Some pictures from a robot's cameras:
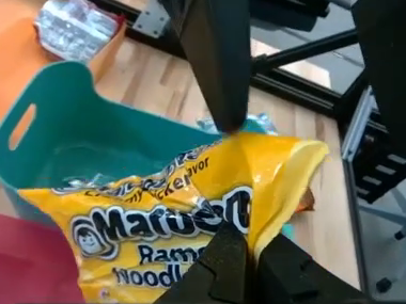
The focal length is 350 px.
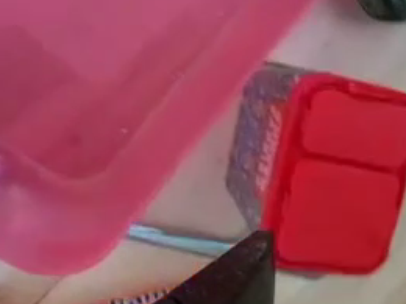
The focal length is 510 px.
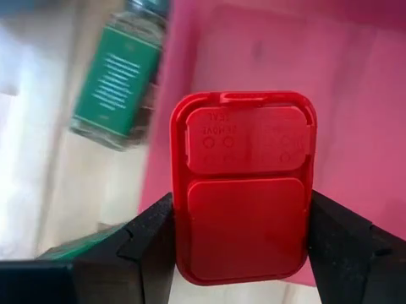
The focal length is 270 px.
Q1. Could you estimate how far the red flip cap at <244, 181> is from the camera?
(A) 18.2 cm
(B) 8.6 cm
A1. B

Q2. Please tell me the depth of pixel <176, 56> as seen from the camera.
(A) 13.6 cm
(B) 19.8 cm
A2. B

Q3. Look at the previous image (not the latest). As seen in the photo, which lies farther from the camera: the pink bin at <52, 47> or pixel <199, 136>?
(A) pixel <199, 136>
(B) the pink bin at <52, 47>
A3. B

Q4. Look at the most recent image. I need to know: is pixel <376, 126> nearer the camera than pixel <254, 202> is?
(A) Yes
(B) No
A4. B

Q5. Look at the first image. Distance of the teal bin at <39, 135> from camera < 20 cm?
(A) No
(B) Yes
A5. A

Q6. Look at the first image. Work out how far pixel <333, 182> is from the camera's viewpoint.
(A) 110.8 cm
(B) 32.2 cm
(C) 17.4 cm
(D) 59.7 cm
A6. D

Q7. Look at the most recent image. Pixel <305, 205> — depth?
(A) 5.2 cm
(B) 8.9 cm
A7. B

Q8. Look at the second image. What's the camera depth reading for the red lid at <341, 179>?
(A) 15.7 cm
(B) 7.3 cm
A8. A

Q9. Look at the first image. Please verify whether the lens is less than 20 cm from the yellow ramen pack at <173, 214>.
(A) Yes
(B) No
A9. A

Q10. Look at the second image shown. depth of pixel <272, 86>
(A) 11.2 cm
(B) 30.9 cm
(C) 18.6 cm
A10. C

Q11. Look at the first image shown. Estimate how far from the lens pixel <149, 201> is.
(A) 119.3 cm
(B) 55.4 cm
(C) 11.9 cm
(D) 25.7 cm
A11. C

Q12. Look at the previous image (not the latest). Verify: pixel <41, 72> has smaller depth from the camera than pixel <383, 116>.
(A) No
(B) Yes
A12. A

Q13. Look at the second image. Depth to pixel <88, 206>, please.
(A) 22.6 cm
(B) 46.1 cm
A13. A

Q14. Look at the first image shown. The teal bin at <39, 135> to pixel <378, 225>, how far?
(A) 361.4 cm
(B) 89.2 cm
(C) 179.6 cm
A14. C

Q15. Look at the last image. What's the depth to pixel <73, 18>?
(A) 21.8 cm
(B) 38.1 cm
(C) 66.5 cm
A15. A

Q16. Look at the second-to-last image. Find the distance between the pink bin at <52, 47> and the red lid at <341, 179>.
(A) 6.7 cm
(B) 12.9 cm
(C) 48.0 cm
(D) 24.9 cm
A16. B

